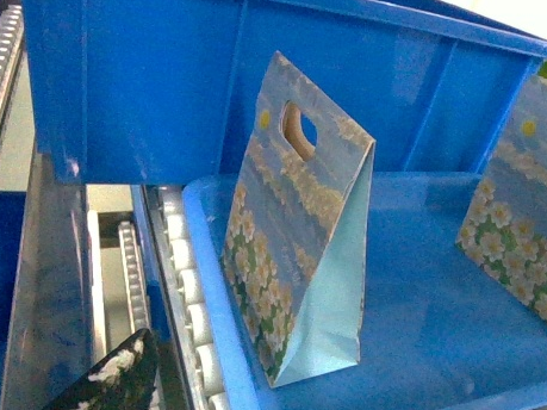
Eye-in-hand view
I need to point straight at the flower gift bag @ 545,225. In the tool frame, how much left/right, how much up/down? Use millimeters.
Go 163 millimeters right and 106 millimeters down.
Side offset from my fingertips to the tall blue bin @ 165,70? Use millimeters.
116 millimeters left, more or less.
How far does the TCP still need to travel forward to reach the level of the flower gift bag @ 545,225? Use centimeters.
Estimated 23.7 centimeters.
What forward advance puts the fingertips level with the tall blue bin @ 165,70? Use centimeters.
The tall blue bin @ 165,70: 28.0 centimeters.
